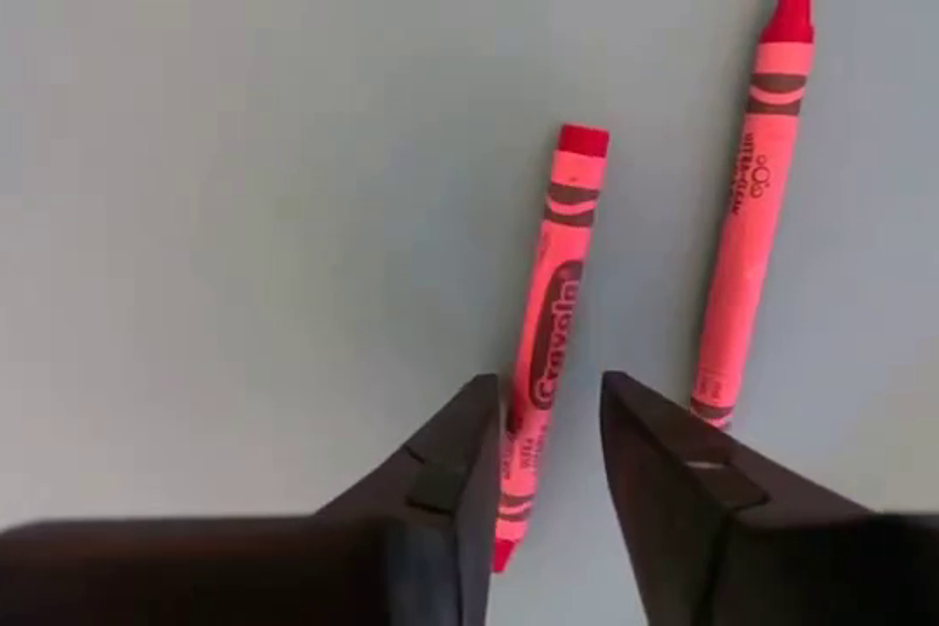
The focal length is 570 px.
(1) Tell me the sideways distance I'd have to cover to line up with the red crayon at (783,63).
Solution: I'd say 4 cm to the right.
